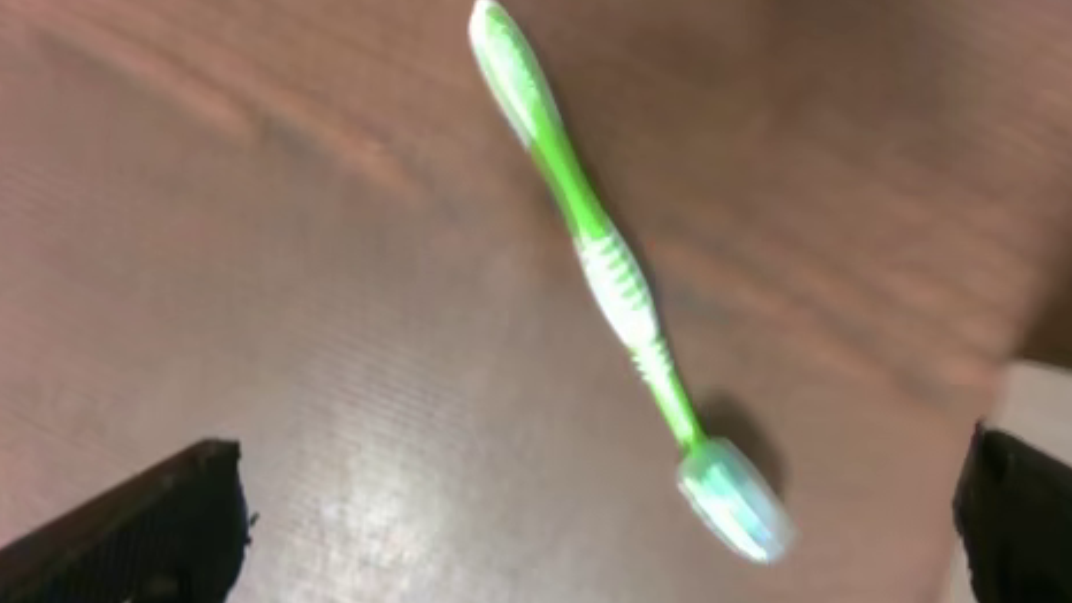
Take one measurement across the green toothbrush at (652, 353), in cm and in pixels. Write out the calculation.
Real span: about 19.0 cm
Edge pixels: (470, 21), (765, 560)
Span in the image = sqrt((765 - 470)^2 + (560 - 21)^2) = 614 px
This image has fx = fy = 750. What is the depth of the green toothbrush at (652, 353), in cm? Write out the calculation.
Depth = focal length * real span / span in the image = 750 * 19.0 / 614 = 23.2 cm
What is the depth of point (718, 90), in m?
0.25
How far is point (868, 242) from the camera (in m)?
0.24
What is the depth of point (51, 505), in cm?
23.1
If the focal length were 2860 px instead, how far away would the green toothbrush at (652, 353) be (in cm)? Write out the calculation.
Depth = focal length * real span / span in the image = 2860 * 19.0 / 614 = 88.5 cm
